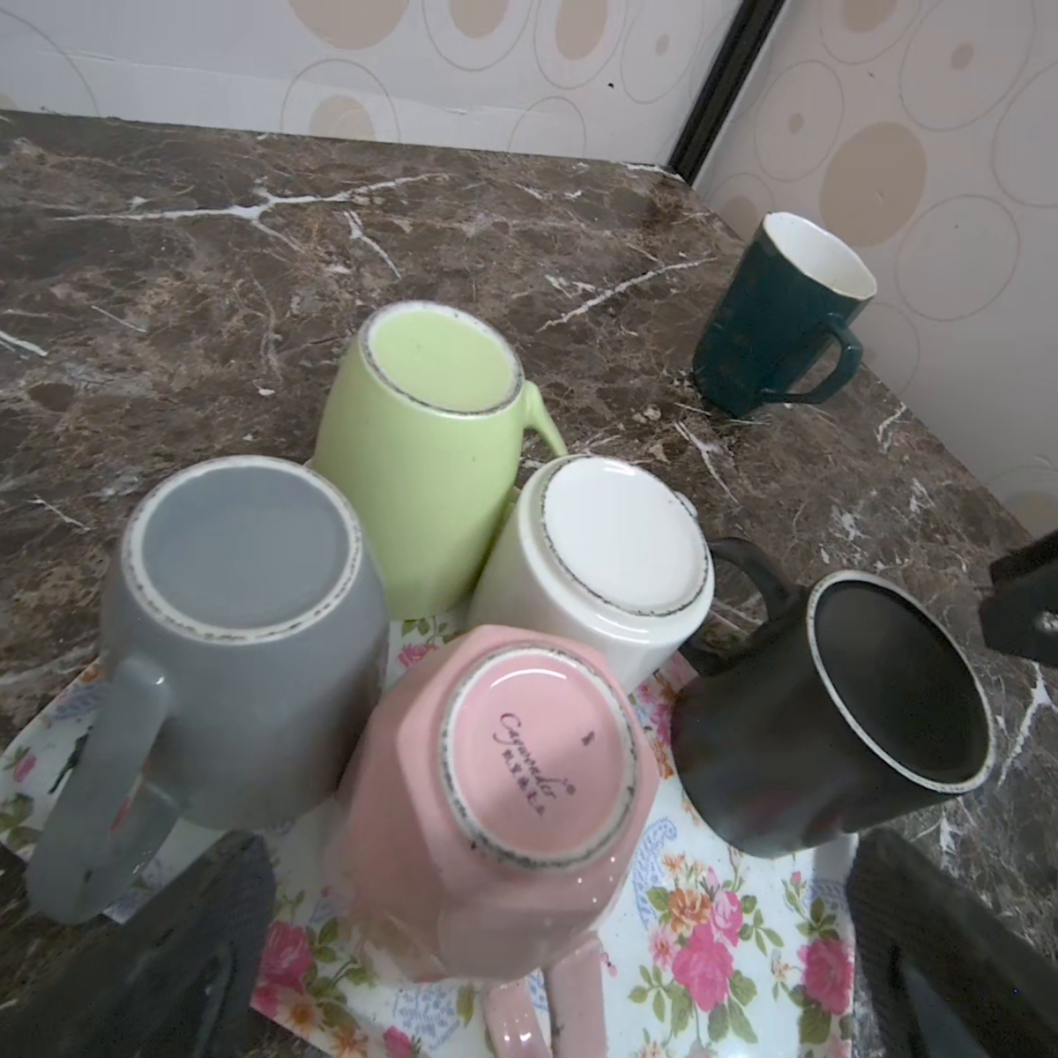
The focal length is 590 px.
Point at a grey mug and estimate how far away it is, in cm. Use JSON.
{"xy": [243, 611], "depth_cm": 13.6}
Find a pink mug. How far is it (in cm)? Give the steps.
Pixel: (502, 773)
Edges: (346, 812), (628, 865)
Apparent size = sqrt((628 - 346)^2 + (865 - 812)^2) = 287 px
Physical size ≈ 6.6 cm
Depth = focal length * physical size / apparent size = 590 * 6.6 / 287 = 13.6 cm
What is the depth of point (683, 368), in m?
0.464
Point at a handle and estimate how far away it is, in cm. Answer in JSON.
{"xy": [91, 853], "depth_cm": 14.1}
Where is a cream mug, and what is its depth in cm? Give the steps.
Pixel: (596, 570)
Edges: (505, 524), (708, 609)
Apparent size = sqrt((708 - 505)^2 + (609 - 524)^2) = 220 px
Physical size ≈ 7.9 cm
Depth = focal length * physical size / apparent size = 590 * 7.9 / 220 = 21.2 cm
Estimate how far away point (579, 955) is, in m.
0.170
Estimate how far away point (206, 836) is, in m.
0.196
